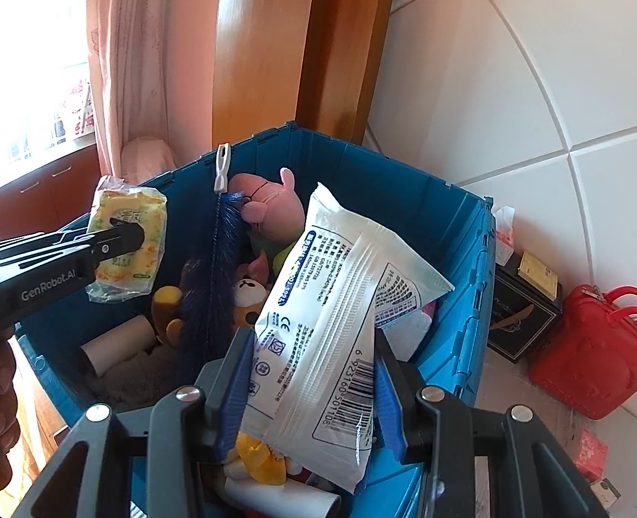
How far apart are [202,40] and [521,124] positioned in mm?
1077

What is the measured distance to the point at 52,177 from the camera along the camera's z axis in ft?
2.969

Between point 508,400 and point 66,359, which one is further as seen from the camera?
point 508,400

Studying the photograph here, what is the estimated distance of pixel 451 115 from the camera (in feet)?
1.820

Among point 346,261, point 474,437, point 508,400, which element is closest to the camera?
point 474,437

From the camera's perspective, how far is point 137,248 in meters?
0.180

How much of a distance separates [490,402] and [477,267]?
0.368 meters

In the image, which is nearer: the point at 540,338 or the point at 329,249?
the point at 329,249

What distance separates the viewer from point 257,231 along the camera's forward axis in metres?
0.425

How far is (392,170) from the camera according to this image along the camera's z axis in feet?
1.718

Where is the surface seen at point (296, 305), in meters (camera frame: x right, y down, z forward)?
(-0.008, 0.017, 0.111)

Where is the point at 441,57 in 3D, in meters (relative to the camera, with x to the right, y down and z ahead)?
(0.257, -0.412, 0.499)

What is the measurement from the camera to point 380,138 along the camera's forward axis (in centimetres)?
68.5

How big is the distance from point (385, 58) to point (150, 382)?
2.393 ft

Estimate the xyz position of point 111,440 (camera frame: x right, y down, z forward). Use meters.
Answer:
(-0.049, 0.044, 0.052)

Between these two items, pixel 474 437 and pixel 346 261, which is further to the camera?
pixel 346 261

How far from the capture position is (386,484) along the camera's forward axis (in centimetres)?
17.9

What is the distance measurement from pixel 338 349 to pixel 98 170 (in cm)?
146.8

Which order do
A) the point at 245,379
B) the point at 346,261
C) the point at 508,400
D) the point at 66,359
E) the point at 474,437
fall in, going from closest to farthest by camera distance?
the point at 474,437 → the point at 245,379 → the point at 346,261 → the point at 66,359 → the point at 508,400

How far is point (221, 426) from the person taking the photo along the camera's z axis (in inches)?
2.60

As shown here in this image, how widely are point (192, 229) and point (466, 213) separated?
1.456 ft

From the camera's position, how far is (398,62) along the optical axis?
0.560 m

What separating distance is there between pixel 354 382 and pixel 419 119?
64.2cm
